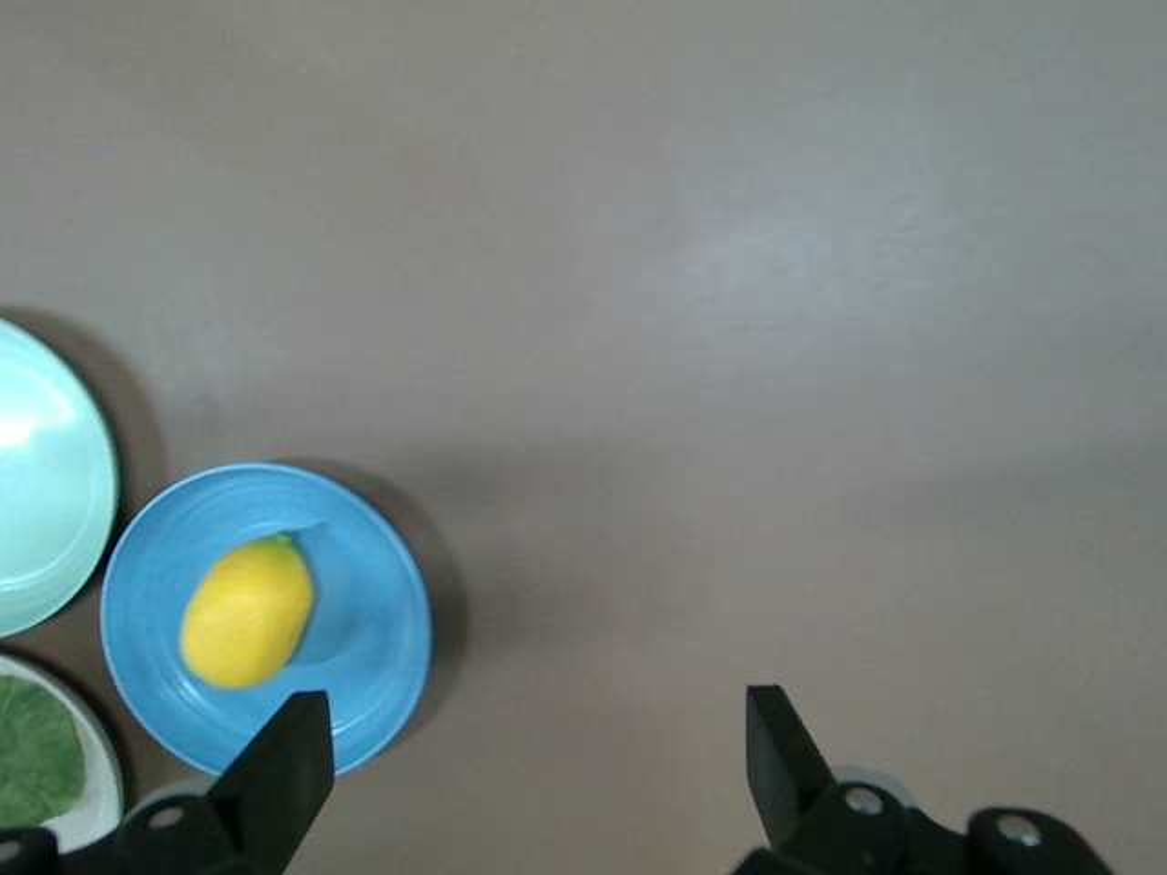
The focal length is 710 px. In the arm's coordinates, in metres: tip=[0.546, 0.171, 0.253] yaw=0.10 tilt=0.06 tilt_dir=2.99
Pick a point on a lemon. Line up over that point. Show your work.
Lemon: at (245, 618)
Going straight down, the gripper lands at: (592, 498)
Gap right in the picture ≈ -0.179 m
Gap up in the picture ≈ -0.050 m
Picture right, in the arm's axes = (cos(yaw), sin(yaw)) = (cos(0.10), sin(0.10)) = (0.995, 0.100)
Picture up, in the arm's axes = (-sin(yaw), cos(yaw)) = (-0.100, 0.995)
Move = gap right × picture right + gap up × picture up = -0.179 × (0.995, 0.100) + (-0.050) × (-0.100, 0.995) = (-0.173, -0.068) m
New position = tip + move = (0.546, 0.171) + (-0.173, -0.068) = (0.373, 0.103) m
Distance to move = √((-0.173)² + (-0.068)²) = 0.186 m
Lined up before moving (within 0.02 m)? 0.186 ≥ 0.02, so no
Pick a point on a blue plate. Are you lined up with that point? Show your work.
Blue plate: at (367, 642)
Going straight down, the gripper lands at: (592, 498)
Gap right in the picture ≈ -0.134 m
Gap up in the picture ≈ -0.083 m
Picture right, in the arm's axes = (cos(yaw), sin(yaw)) = (cos(0.10), sin(0.10)) = (0.995, 0.100)
Picture up, in the arm's axes = (-sin(yaw), cos(yaw)) = (-0.100, 0.995)
Move = gap right × picture right + gap up × picture up = -0.134 × (0.995, 0.100) + (-0.083) × (-0.100, 0.995) = (-0.125, -0.096) m
New position = tip + move = (0.546, 0.171) + (-0.125, -0.096) = (0.421, 0.075) m
Distance to move = √((-0.125)² + (-0.096)²) = 0.158 m
Lined up (within 0.02 m)? 0.158 ≥ 0.02, so no
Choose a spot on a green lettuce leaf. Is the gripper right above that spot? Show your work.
Green lettuce leaf: at (42, 761)
Going straight down, the gripper lands at: (592, 498)
Gap right in the picture ≈ -0.337 m
Gap up in the picture ≈ -0.157 m
Picture right, in the arm's axes = (cos(yaw), sin(yaw)) = (cos(0.10), sin(0.10)) = (0.995, 0.100)
Picture up, in the arm's axes = (-sin(yaw), cos(yaw)) = (-0.100, 0.995)
Move = gap right × picture right + gap up × picture up = -0.337 × (0.995, 0.100) + (-0.157) × (-0.100, 0.995) = (-0.320, -0.190) m
New position = tip + move = (0.546, 0.171) + (-0.320, -0.190) = (0.226, -0.019) m
Distance to move = √((-0.320)² + (-0.190)²) = 0.372 m
Lined up (within 0.02 m)? 0.372 ≥ 0.02, so no
